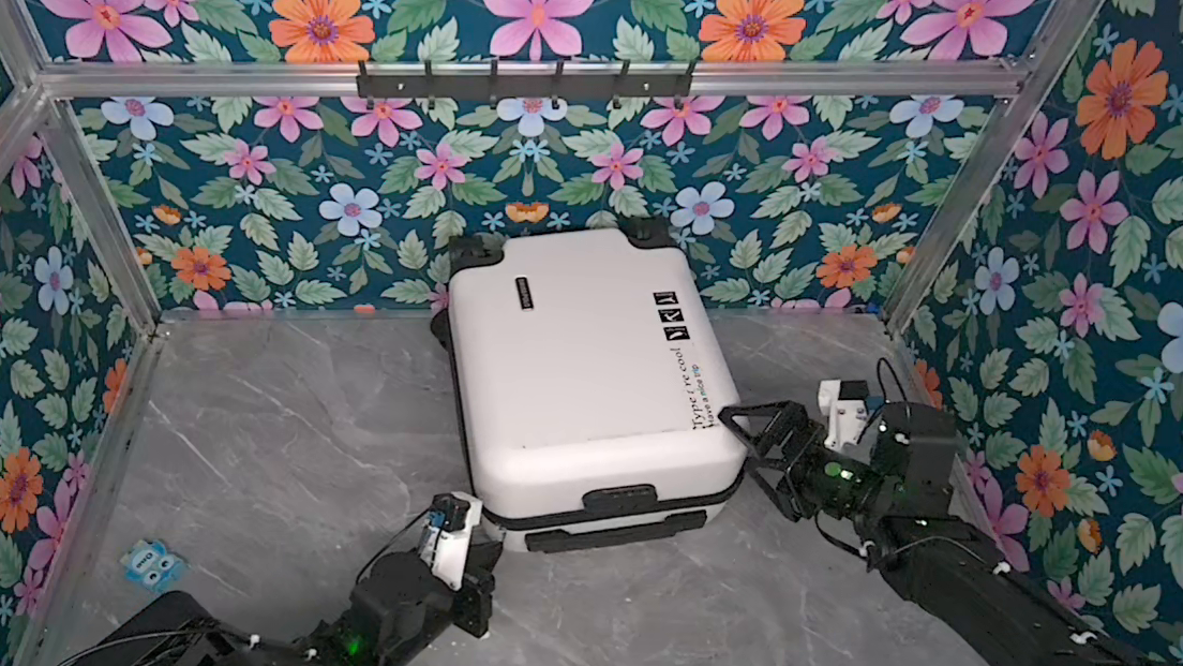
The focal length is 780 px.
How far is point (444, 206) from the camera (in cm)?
111.1
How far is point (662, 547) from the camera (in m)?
0.97
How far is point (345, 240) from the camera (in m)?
1.15
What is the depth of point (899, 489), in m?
0.69
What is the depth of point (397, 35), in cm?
92.0
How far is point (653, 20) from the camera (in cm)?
90.8
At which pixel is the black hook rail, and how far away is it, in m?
(427, 82), 0.937 m
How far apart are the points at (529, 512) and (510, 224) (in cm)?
46.2
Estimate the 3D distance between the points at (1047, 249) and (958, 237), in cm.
17.1
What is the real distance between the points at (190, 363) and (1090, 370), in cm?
116.3
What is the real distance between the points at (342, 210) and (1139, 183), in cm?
92.8
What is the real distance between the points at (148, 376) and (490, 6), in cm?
71.8
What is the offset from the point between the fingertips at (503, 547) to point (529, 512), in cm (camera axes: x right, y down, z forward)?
2.9, -4.2, -1.4
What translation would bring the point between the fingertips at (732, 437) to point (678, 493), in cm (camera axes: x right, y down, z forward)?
-5.9, 6.3, 0.1
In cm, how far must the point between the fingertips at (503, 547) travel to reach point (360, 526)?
21.3
